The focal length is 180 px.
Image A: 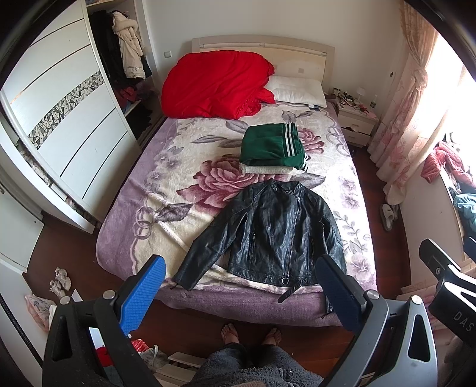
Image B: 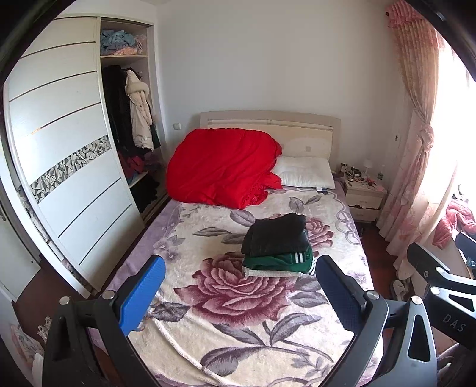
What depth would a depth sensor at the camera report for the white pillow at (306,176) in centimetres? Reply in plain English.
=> The depth is 145.2 cm.
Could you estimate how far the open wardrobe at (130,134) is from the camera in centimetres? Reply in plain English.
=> Roughly 209.6 cm.
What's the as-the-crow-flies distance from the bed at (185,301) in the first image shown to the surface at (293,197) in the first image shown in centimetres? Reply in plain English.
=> Around 69.7 cm.
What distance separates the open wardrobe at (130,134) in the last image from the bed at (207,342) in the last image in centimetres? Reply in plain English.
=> About 256.2 cm.
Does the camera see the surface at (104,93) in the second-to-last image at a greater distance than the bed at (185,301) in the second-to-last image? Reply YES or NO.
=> YES
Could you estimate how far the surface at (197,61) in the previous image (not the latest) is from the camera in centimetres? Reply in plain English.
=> I'd say 127.7 cm.
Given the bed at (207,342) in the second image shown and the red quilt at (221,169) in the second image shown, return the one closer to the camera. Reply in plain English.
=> The bed, I think.
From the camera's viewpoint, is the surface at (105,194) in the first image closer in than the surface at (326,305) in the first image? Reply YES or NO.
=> NO
